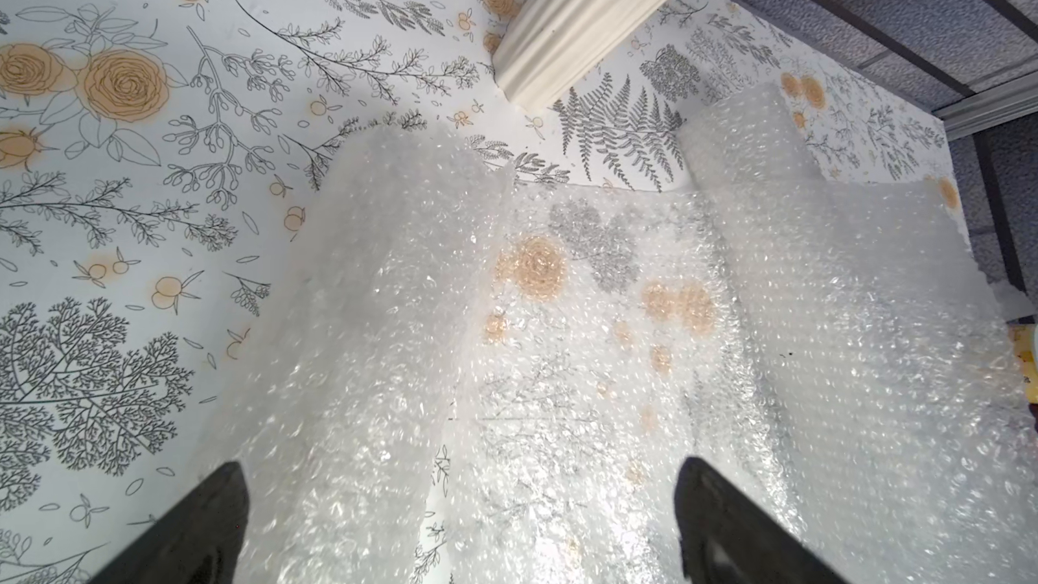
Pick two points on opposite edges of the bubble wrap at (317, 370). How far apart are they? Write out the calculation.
Real span: about 8.6 cm
Opposite edges: (247, 351), (447, 407)
Apparent span = sqrt((447 - 247)^2 + (407 - 351)^2) = 208 px
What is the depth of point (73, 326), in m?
0.199
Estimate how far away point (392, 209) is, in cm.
18.9
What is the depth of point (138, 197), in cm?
22.1
